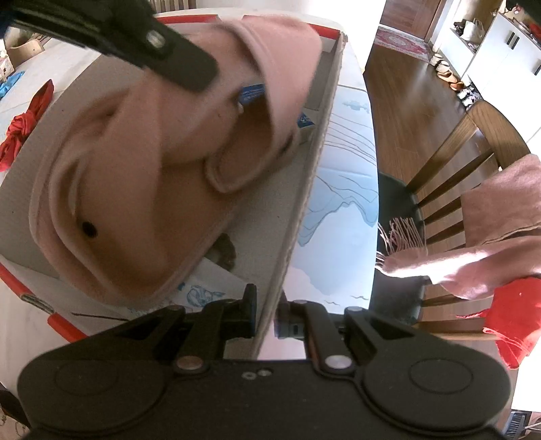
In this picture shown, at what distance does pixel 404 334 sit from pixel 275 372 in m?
0.043

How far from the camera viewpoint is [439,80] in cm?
154.5

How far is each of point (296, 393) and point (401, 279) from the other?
0.575 metres

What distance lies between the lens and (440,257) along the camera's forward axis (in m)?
0.391

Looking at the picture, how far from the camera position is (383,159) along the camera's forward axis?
113.2 centimetres

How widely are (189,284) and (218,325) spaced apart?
110mm

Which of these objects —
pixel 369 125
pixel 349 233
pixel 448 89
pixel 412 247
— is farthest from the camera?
pixel 448 89

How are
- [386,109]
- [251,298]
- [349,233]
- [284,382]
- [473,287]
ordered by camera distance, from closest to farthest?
[284,382] < [251,298] < [349,233] < [473,287] < [386,109]

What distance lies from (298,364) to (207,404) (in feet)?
0.081

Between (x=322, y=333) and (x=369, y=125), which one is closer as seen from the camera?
(x=322, y=333)

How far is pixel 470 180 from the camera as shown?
1.156 metres

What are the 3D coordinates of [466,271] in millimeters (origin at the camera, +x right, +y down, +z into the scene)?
(364, 74, 350)

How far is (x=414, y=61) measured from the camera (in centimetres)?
161.3

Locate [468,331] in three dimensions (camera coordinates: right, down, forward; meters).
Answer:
(0.355, 0.175, 0.312)

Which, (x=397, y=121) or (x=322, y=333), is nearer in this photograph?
(x=322, y=333)

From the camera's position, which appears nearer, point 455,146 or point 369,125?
point 369,125

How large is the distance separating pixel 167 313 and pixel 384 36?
9.358ft

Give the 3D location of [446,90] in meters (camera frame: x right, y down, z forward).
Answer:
(1.544, -1.210, 1.503)

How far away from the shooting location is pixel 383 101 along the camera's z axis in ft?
4.336

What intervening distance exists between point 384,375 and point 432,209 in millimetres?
1107

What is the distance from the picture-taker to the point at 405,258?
495mm

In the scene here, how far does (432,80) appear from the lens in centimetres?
152.8

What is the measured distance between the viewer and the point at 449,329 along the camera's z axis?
0.367m
